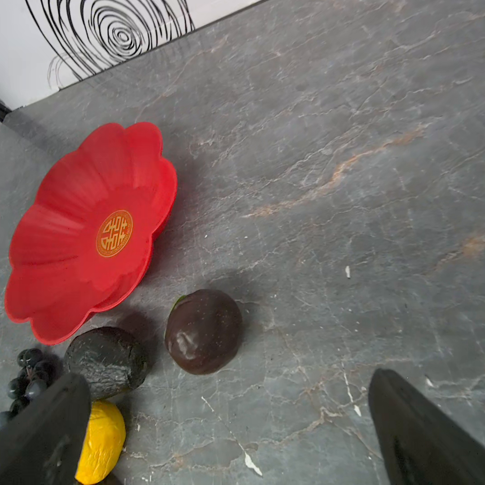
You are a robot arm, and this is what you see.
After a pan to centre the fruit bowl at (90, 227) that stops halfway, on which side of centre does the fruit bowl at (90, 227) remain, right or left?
left
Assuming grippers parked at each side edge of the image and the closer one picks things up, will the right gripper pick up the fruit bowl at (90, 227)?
no
